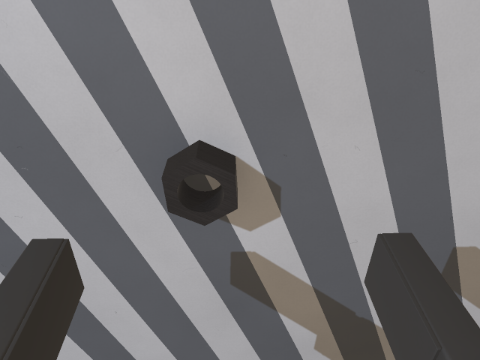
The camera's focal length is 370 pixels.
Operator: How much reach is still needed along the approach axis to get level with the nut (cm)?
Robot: 3.5 centimeters
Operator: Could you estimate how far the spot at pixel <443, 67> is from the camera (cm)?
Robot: 12.3 centimeters
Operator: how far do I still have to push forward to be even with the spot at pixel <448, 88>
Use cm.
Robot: 3.9 centimeters
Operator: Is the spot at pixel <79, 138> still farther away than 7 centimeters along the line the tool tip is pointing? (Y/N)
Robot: N
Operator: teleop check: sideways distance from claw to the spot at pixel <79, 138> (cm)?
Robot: left 5.3 centimeters
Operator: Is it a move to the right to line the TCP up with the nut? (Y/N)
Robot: N
